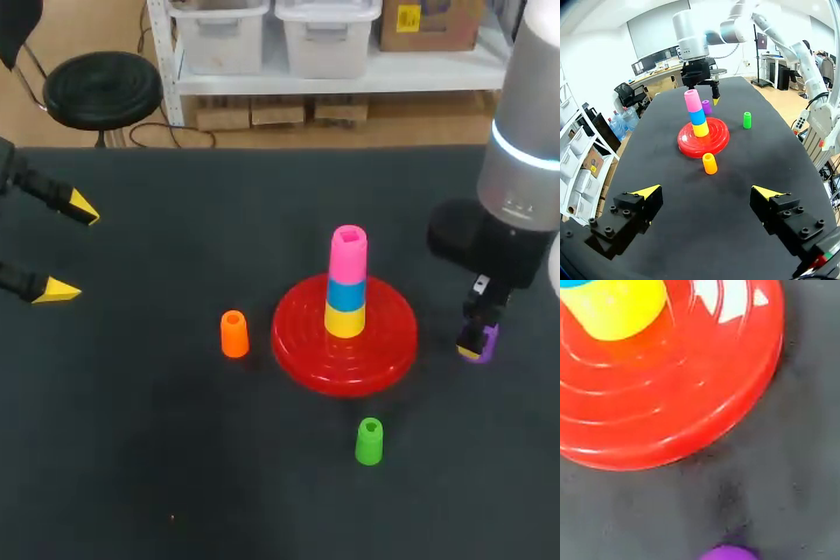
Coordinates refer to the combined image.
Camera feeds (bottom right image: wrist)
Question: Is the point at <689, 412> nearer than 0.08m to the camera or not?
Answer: no

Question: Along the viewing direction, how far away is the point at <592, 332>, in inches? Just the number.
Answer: 5.5

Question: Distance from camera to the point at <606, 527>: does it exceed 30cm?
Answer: no

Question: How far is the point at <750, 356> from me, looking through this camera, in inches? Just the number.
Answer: 5.3

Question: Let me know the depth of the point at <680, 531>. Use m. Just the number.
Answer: 0.138

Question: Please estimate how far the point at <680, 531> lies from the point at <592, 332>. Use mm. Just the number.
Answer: 111

